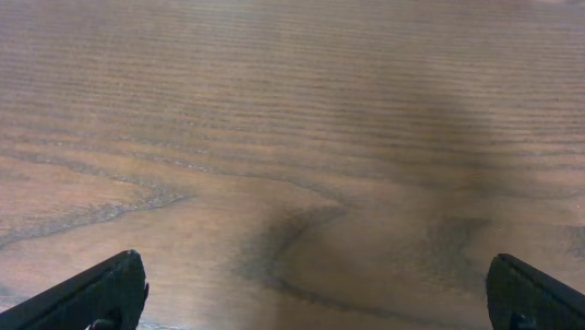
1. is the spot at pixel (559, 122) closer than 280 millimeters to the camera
Yes
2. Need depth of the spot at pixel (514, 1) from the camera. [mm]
Its depth is about 255 millimeters.
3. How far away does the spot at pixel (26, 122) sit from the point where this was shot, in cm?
The spot at pixel (26, 122) sits about 20 centimeters away.
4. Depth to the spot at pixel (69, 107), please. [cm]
Maybe 21 centimeters.
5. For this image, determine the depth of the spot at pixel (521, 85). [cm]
It's 22 centimeters away.
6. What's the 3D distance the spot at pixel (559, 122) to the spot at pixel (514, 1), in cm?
Close to 11 centimeters.
